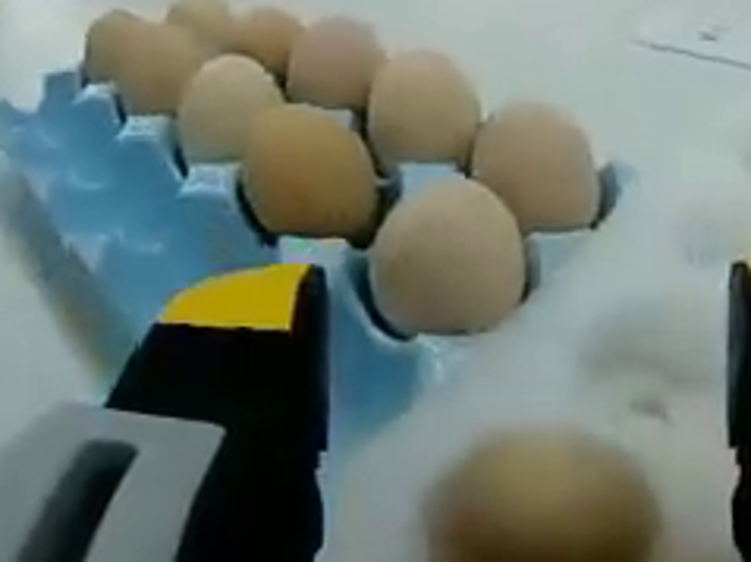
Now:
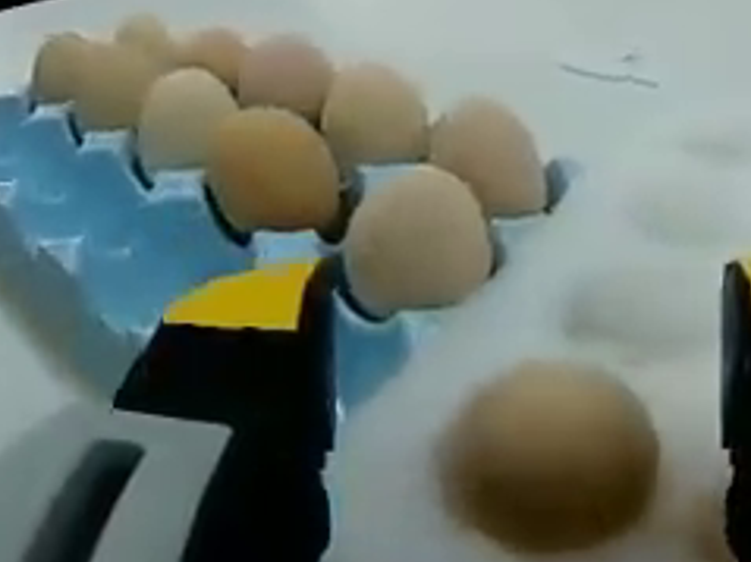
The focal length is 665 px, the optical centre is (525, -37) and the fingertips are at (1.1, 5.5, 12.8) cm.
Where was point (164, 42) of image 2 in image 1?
[222, 18]
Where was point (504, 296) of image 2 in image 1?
[535, 324]
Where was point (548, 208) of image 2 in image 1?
[595, 221]
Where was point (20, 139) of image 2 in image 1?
[69, 120]
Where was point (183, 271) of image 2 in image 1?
[205, 267]
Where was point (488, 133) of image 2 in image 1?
[537, 137]
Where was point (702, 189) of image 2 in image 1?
out of view
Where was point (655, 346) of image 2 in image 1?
[684, 380]
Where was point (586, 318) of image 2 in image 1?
[621, 349]
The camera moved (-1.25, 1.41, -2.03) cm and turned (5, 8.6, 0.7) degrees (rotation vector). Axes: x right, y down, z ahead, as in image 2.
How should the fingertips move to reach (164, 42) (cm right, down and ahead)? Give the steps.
Same point in image 1: (222, 18)
Lens distortion: too large to triangulate
Estimated depth ≈ 28.3 cm
Right of the camera ≈ -17.2 cm
Down from the camera ≈ 3.8 cm
From the fingertips = (right, down, depth) − fingertips = (-17.2, 3.8, 28.3) − (1.1, 5.5, 12.8) = (-18.3, -1.7, 15.5) cm
Is that point where the fingertips would close? no
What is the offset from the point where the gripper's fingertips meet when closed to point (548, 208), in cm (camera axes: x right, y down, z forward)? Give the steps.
Same point in image 1: (595, 221)
Lens distortion: significant, but it mostly cancels in the depth
With the camera's turn undone = (595, 221) rotated by (-5, -8.6, -0.7) degrees = (499, 289)
Disparity in y = 289 − 208 = 81 px
Pixels from centre = 289 − (-37) = 326 px
Depth = (focal length × move down − pixels from centre × move ahead) / disparity = (665 × 1.41 − 326 × (-2.03)) / 81 = (937.65 − (-661.78)) / 81 = 1599.43 / 81 = 19.7 cm
Right of the camera ≈ 0.7 cm
Down from the camera ≈ 7.7 cm
From the fingertips = (right, down, depth) − fingertips = (0.7, 7.7, 19.7) − (1.1, 5.5, 12.8) = (-0.4, 2.2, 6.9) cm
Is that point where the fingertips would close? no
